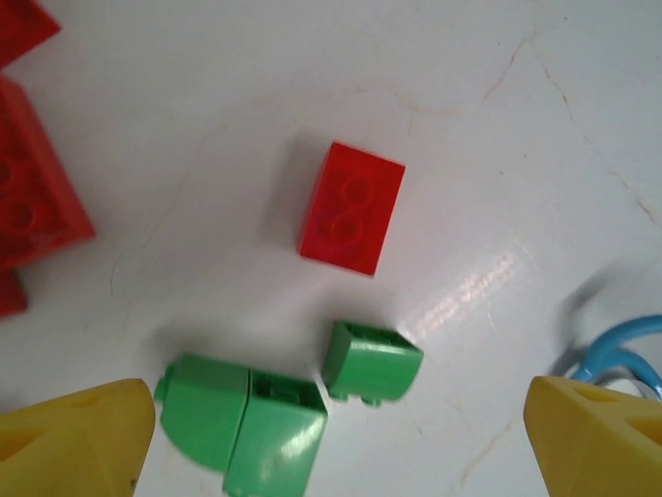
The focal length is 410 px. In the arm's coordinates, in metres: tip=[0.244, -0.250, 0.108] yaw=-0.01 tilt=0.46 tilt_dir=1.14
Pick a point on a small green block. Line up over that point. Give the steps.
Small green block: at (372, 360)
Going straight down, the gripper lands at: (296, 319)
Gap right in the picture: about 0.027 m
Gap up in the picture: about -0.012 m
Picture right, in the arm's axes = (cos(yaw), sin(yaw)) = (cos(-0.01), sin(-0.01)) = (1.000, -0.010)
Picture up, in the arm's axes = (-sin(yaw), cos(yaw)) = (0.010, 1.000)
Move = gap right * picture right + gap up * picture up = 0.027 * (1.000, -0.010) + (-0.012) * (0.010, 1.000) = (0.027, -0.012) m
New position = tip + move = (0.244, -0.250) + (0.027, -0.012) = (0.271, -0.262) m
Distance to move = sqrt(0.027^2 + (-0.012)^2) = 0.030 m
Lined up before the move (within 0.02 m)? 0.030 >= 0.02, so no
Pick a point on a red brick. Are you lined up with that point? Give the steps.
Red brick: at (353, 208)
Going straight down, the gripper lands at: (296, 319)
Gap right in the picture: about 0.022 m
Gap up in the picture: about 0.048 m
Picture right, in the arm's axes = (cos(yaw), sin(yaw)) = (cos(-0.01), sin(-0.01)) = (1.000, -0.010)
Picture up, in the arm's axes = (-sin(yaw), cos(yaw)) = (0.010, 1.000)
Move = gap right * picture right + gap up * picture up = 0.022 * (1.000, -0.010) + 0.048 * (0.010, 1.000) = (0.022, 0.048) m
New position = tip + move = (0.244, -0.250) + (0.022, 0.048) = (0.266, -0.202) m
Distance to move = sqrt(0.022^2 + 0.048^2) = 0.053 m
Lined up (within 0.02 m)? 0.053 >= 0.02, so no
